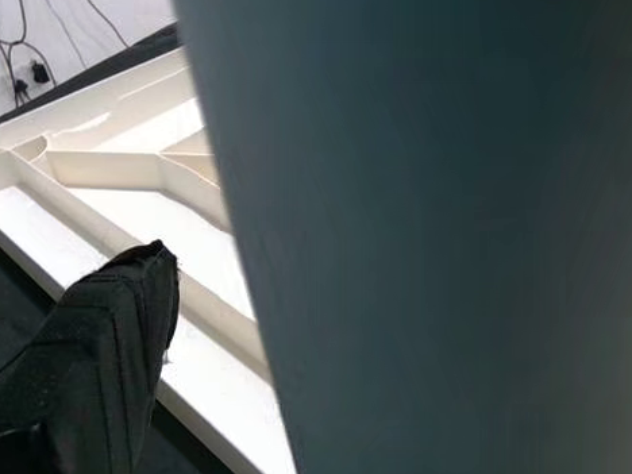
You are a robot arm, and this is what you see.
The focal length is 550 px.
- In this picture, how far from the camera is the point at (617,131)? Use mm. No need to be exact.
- about 41 millimetres
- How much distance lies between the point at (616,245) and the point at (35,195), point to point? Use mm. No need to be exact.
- about 422 millimetres
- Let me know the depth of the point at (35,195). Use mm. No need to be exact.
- about 394 millimetres
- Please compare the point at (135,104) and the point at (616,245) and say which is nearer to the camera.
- the point at (616,245)
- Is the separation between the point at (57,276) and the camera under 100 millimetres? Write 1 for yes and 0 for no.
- 0
